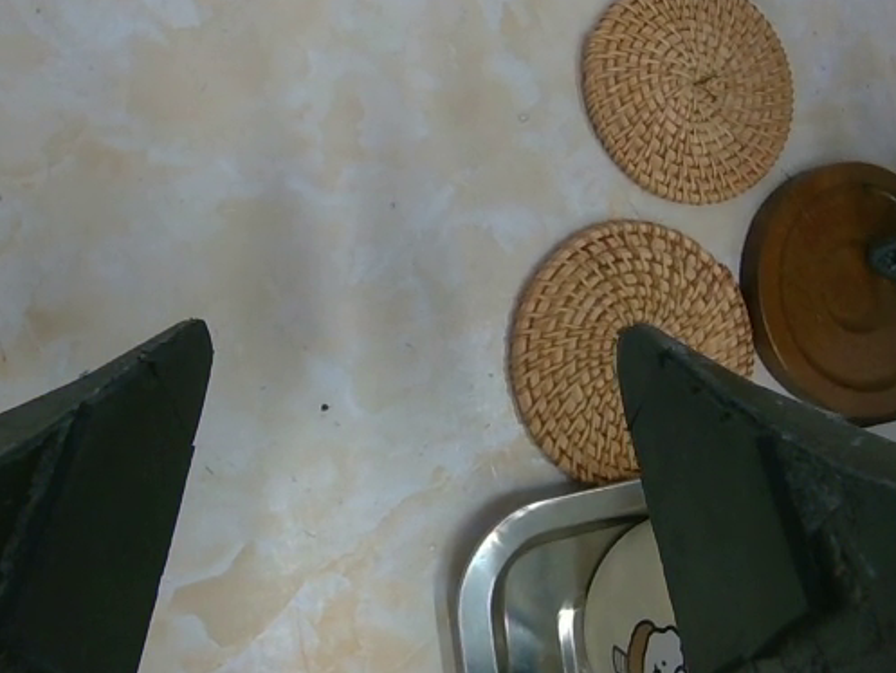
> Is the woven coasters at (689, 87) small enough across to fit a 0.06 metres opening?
no
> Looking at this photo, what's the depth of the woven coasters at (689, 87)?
0.289 metres
